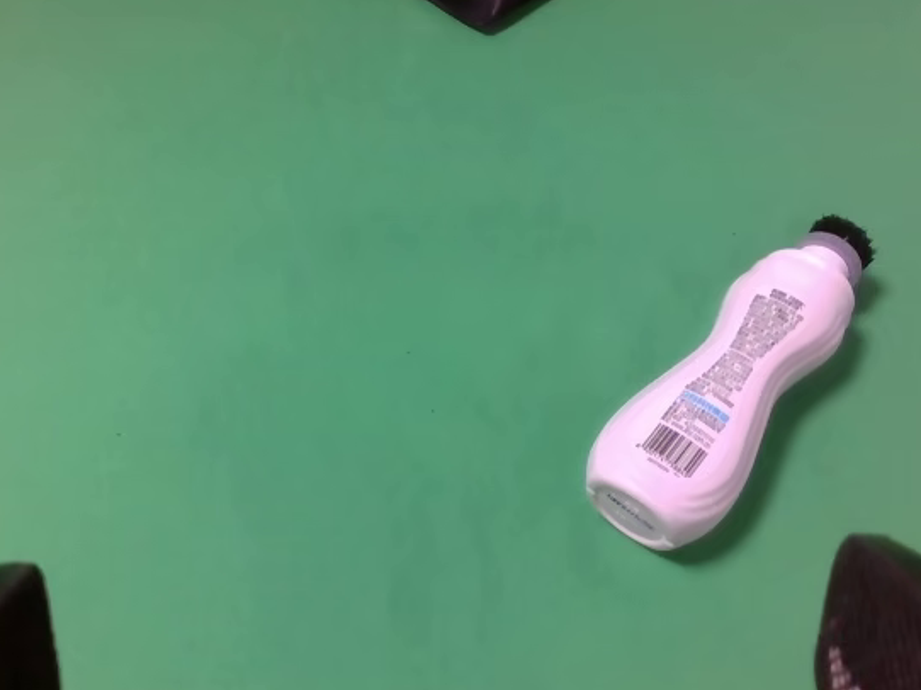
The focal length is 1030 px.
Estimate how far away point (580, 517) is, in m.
0.366
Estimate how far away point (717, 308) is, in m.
0.404
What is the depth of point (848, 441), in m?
0.375
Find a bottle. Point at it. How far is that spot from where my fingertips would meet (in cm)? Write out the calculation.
Where the fingertips would meet: pixel (423, 627), depth ≈ 12.4 cm
Bottle: pixel (675, 454), depth ≈ 33.8 cm
Forward = object depth − fingertip depth = 33.8 − 12.4 = 21.4 cm
Right of the fingertips ≈ 8.8 cm
Down from the fingertips ≈ -0.4 cm
Distance = √(forward² + right² + down²) = √(21.4² + 8.8² + (-0.4)²) = 23.1 cm
